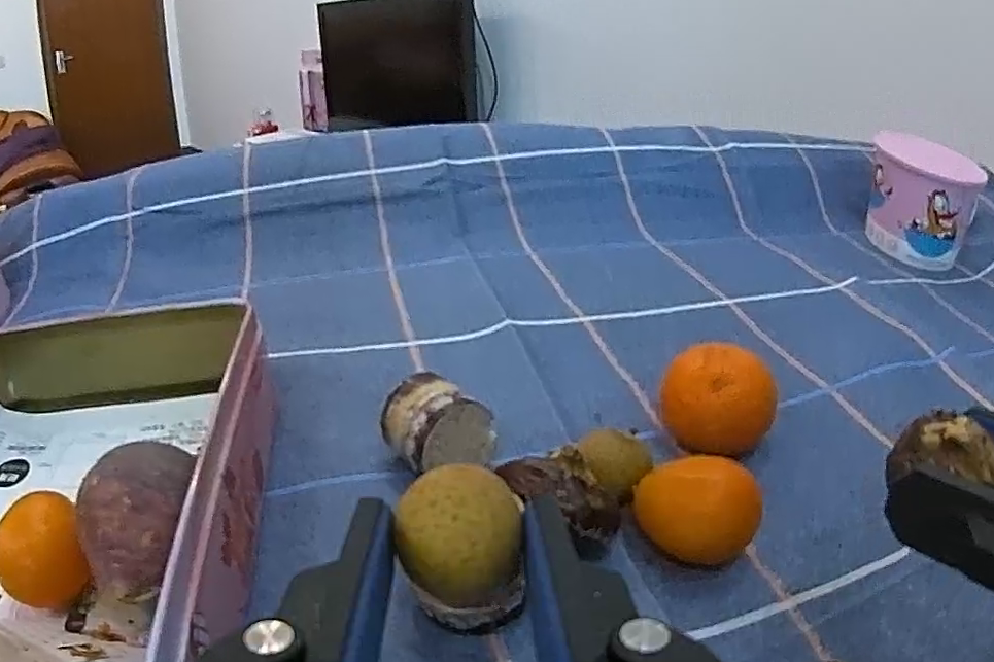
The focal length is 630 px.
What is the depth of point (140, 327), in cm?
24.5
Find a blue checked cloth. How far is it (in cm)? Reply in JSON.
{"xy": [545, 270], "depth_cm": 37.3}
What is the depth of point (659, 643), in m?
0.075
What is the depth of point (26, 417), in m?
0.250
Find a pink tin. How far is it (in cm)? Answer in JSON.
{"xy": [923, 200], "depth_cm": 36.2}
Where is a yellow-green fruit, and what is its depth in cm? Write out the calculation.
Location: (459, 516)
Endpoints: (457, 464), (457, 606)
Size in the image = 606 - 464 = 142 px
Real size ≈ 2.7 cm
Depth = focal length × real size / size in the image = 630 × 2.7 / 142 = 12.0 cm
